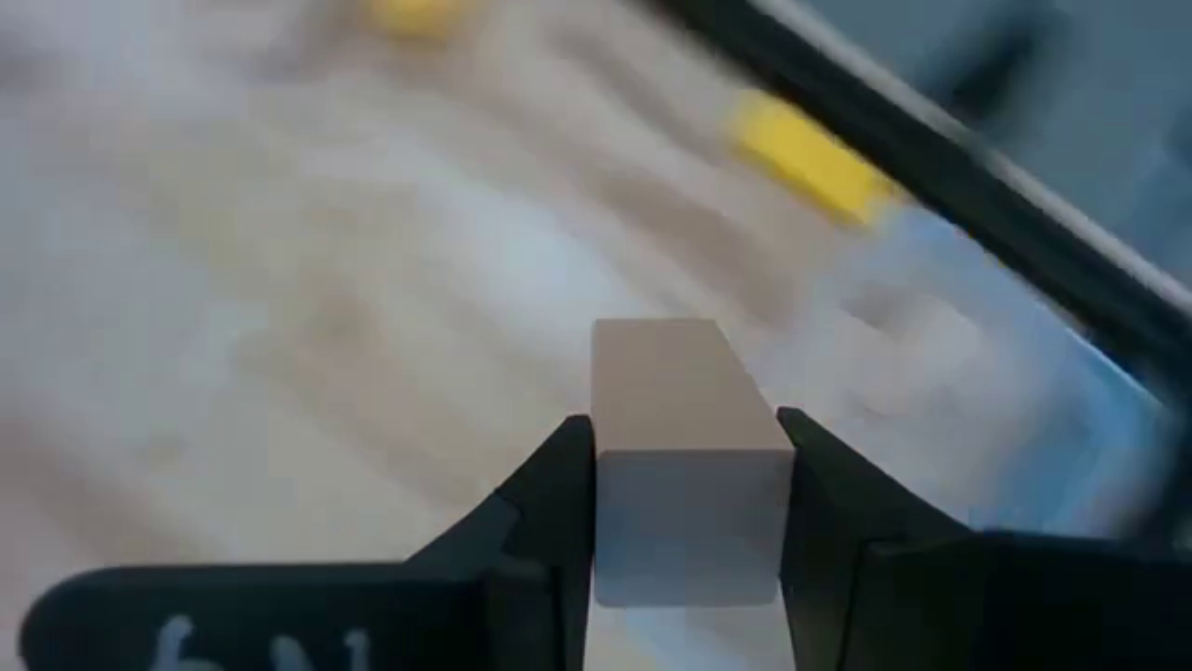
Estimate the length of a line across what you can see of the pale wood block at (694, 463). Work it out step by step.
Physical size ≈ 2.8 cm
Edge pixels: (596, 463), (792, 463)
Apparent size = 792 − 596 = 196 px
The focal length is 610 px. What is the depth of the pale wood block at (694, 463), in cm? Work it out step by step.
Depth = focal length × physical size / apparent size = 610 × 2.8 / 196 = 8.7 cm
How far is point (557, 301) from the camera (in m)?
0.285
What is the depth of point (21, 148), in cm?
28.6
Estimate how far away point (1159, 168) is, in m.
0.296
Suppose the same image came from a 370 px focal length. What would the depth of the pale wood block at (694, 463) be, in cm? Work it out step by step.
Depth = focal length × physical size / apparent size = 370 × 2.8 / 196 = 5.3 cm
